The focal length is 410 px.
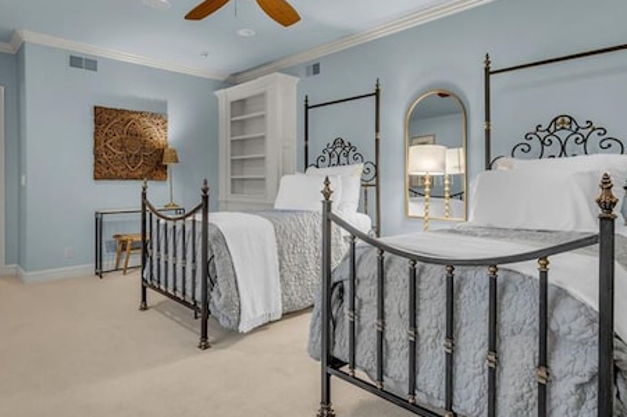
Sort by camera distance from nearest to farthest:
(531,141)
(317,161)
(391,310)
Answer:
(391,310) → (531,141) → (317,161)

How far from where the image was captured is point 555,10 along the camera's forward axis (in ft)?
10.1

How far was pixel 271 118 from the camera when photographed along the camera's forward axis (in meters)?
4.92

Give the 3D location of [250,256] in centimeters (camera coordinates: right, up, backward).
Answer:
(-45, -34, -296)

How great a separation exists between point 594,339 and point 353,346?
38.0 inches

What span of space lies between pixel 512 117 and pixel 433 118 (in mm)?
691

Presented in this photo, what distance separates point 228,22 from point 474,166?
8.90 feet

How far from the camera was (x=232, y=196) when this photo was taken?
18.3 ft

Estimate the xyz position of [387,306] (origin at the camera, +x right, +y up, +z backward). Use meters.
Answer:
(0.31, -0.42, -1.83)

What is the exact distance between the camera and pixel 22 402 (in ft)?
6.73

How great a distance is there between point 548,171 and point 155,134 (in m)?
4.47

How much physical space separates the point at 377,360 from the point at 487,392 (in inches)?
18.6

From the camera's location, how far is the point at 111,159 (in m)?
4.86

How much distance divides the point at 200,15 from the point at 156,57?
256 centimetres

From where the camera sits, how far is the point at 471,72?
11.6 ft

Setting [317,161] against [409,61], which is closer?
[409,61]

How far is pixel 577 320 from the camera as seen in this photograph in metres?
1.29

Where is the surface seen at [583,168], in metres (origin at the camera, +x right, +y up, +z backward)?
(1.72, 0.26, -2.70)

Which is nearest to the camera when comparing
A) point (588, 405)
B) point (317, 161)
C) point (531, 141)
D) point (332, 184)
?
point (588, 405)

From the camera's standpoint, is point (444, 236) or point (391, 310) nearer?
point (391, 310)

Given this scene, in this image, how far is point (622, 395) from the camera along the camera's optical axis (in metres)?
1.25

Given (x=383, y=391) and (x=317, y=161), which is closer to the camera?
(x=383, y=391)

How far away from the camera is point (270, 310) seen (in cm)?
305
